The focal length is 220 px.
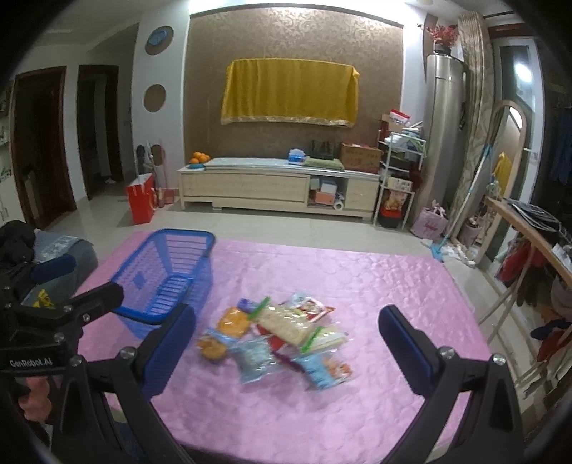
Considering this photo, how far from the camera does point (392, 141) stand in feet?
4.555

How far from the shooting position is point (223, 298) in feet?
1.566

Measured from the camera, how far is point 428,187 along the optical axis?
1494 millimetres

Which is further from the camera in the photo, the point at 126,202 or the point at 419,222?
the point at 126,202

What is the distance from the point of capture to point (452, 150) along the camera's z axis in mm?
1311

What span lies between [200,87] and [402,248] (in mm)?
2232

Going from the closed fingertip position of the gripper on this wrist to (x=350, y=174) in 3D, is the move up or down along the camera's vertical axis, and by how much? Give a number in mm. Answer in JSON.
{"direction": "up", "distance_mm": 562}

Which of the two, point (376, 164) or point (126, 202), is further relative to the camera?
point (126, 202)

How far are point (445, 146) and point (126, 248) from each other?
2.115 meters

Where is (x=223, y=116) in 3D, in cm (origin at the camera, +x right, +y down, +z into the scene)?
(-54.3, -106.9, 158.2)

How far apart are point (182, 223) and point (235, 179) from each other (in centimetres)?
55.3

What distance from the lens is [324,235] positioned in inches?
61.88

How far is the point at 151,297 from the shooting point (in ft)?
1.384

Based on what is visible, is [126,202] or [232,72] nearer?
[232,72]

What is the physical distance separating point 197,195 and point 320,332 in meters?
1.704

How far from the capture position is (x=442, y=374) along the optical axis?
5.2 cm

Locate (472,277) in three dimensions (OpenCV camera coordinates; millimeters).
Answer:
(1392, 272, 1191)

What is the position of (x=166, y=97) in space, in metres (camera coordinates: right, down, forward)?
(-1.169, -1.387, 1.522)

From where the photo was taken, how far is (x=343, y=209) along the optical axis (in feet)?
5.791

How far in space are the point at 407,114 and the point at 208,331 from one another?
2138mm

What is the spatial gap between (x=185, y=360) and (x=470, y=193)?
6.705 feet

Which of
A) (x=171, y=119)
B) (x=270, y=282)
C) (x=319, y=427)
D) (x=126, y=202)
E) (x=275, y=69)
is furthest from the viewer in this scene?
(x=126, y=202)

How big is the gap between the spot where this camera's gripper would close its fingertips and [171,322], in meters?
0.071

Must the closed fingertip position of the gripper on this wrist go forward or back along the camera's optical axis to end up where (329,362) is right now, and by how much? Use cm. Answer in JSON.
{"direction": "forward", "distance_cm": 18.2}

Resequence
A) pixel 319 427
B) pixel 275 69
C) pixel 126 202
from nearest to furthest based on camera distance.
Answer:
pixel 319 427 < pixel 275 69 < pixel 126 202

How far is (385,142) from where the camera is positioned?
148.1 cm

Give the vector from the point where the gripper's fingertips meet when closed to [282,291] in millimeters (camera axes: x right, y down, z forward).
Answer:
(-13, 81, 380)
